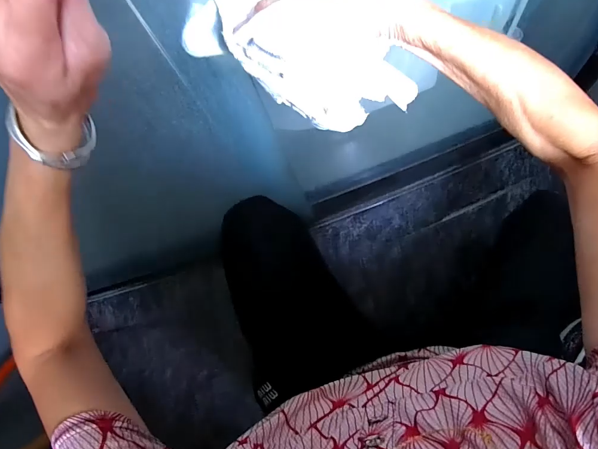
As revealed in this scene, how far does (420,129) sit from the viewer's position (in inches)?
29.97

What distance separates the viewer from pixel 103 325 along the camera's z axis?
846 millimetres

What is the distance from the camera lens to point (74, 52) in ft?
0.405

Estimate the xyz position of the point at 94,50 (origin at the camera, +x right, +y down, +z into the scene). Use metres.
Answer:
(-0.091, -0.074, 0.131)

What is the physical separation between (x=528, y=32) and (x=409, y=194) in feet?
1.761

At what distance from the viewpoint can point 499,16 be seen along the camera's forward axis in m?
0.683

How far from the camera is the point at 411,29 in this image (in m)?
0.221

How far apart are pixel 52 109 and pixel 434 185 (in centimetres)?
80.5

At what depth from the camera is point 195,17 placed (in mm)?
228

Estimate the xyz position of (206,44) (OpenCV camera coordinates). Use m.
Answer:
(-0.070, -0.134, 0.249)

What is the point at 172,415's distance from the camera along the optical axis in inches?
29.93

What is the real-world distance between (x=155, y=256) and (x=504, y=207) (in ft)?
2.634

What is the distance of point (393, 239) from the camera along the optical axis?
817 millimetres

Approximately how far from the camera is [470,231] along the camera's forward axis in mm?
783

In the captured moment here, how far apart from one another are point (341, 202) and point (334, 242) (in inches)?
3.66

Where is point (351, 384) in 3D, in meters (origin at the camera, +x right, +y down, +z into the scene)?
(0.043, 0.134, 0.286)
